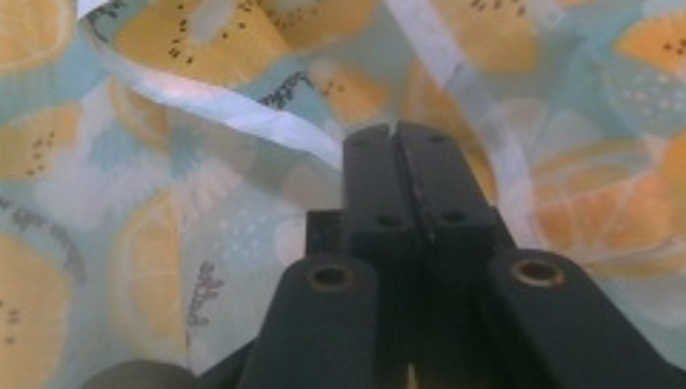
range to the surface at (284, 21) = 154 millimetres
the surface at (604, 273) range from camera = 93 millimetres
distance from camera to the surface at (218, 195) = 122 millimetres
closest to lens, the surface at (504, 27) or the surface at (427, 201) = the surface at (427, 201)
